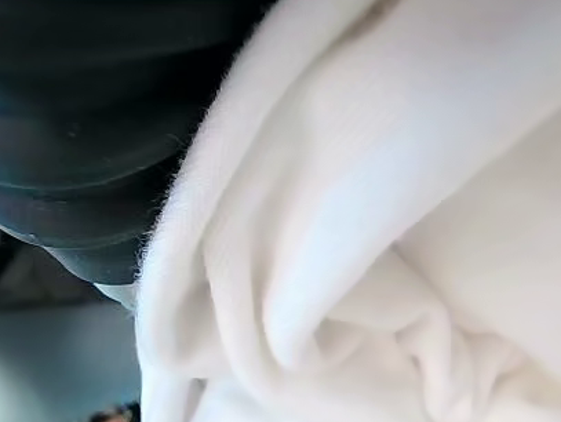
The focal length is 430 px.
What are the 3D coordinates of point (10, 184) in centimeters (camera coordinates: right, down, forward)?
(-3.9, -0.4, 6.7)

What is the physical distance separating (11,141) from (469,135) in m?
0.061

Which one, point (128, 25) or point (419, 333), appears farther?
point (419, 333)

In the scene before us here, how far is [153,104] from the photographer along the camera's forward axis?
62mm

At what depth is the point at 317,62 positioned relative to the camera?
0.059m

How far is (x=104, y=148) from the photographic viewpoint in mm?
62

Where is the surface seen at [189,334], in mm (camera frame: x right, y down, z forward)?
(-15, 21, 72)

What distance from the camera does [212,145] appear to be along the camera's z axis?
6.0 centimetres

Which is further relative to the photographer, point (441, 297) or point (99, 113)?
point (441, 297)

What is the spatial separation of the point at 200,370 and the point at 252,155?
0.039 metres

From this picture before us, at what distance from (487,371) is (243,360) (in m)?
0.053

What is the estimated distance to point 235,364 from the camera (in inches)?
2.75

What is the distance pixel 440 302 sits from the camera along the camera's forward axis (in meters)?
0.083

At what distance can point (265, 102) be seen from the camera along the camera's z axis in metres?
0.059

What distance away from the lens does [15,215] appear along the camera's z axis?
75mm

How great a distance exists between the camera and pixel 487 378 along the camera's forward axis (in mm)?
86

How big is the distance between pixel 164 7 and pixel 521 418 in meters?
0.100

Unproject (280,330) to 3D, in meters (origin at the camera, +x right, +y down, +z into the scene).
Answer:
(0.000, 0.019, 0.066)

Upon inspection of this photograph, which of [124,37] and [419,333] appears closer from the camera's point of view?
[124,37]
